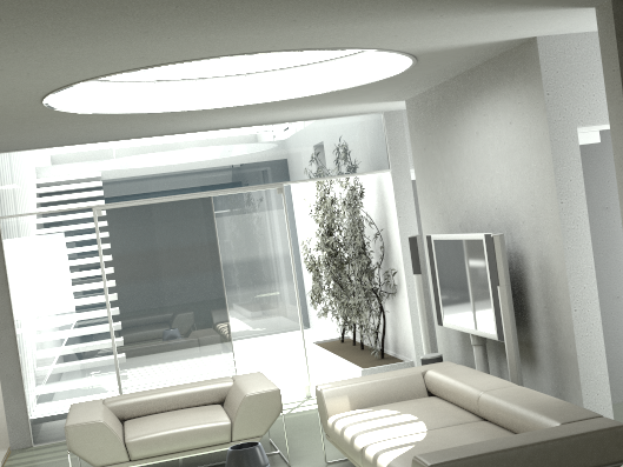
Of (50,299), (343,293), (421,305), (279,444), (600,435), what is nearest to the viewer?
(600,435)

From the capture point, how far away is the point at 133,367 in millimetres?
9975

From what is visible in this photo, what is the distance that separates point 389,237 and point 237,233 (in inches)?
66.7

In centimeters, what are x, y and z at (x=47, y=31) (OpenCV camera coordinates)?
(-114, -88, 470)

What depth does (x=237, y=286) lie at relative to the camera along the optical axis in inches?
400

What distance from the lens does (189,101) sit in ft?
27.0

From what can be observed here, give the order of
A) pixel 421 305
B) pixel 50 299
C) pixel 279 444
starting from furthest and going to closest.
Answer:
pixel 50 299
pixel 421 305
pixel 279 444

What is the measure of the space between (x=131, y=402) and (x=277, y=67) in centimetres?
281

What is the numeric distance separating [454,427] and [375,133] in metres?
4.92

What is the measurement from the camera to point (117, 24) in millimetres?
4712

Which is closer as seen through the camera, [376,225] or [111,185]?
[111,185]

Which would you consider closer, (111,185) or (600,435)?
(600,435)

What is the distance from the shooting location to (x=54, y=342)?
9895mm

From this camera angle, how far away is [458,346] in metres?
9.04

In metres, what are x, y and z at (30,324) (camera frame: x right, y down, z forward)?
(-2.56, 0.83, 9.86)

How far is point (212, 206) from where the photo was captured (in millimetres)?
10118

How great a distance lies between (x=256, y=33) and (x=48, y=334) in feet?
17.7

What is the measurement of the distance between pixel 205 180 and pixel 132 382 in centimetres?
202

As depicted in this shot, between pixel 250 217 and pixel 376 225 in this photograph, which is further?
pixel 376 225

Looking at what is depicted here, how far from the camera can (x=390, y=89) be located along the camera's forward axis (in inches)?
339

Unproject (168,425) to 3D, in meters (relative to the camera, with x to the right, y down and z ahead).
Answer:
(-0.99, 1.35, 7.47)

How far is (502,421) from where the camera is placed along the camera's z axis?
575 centimetres

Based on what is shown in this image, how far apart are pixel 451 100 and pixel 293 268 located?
2684mm
